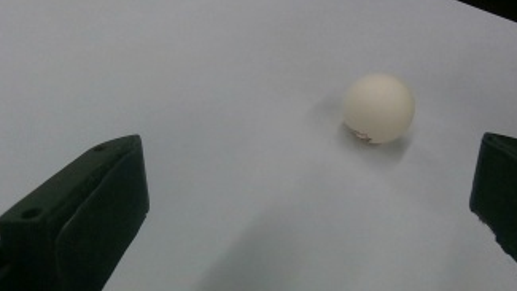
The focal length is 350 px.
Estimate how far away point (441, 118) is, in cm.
23.3
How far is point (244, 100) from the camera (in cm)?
21.9
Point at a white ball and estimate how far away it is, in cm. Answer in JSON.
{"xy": [377, 99], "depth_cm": 18.2}
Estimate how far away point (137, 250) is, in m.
0.144
